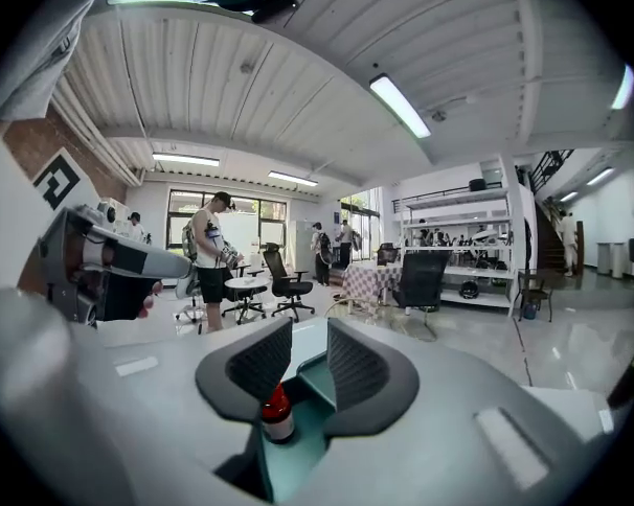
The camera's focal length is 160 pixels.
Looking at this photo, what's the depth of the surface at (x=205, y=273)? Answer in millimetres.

1374 mm

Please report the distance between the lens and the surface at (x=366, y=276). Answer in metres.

1.969 m

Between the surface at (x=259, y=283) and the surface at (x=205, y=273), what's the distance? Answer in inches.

22.5 in

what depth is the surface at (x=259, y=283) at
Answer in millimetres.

1604 mm

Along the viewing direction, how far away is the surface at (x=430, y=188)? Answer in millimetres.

5478 mm

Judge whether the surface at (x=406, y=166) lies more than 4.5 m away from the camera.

nope

